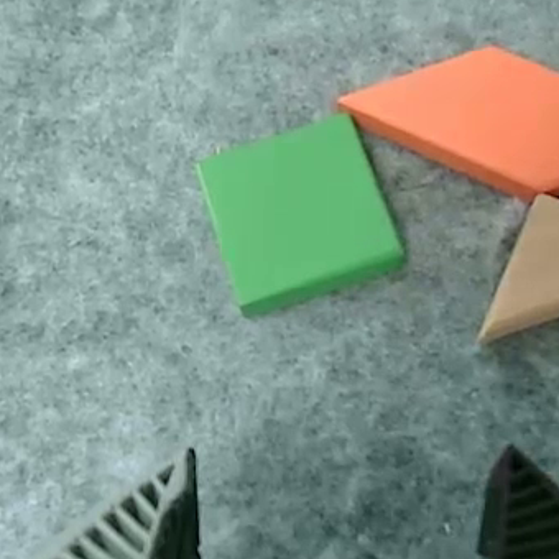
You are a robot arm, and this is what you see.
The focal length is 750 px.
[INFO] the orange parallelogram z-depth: 14.7 centimeters.
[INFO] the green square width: 3.3 centimeters.
